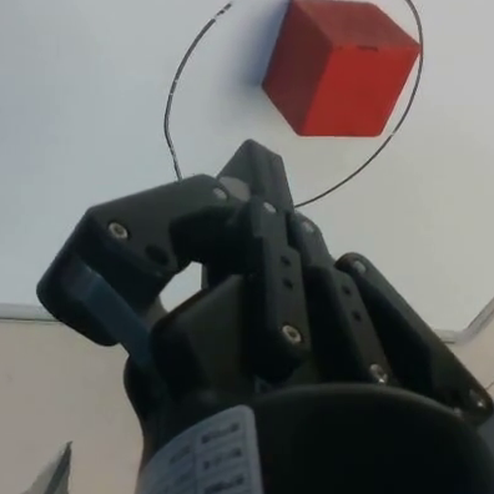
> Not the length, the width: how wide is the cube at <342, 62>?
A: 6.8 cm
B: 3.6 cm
A: 6.8 cm
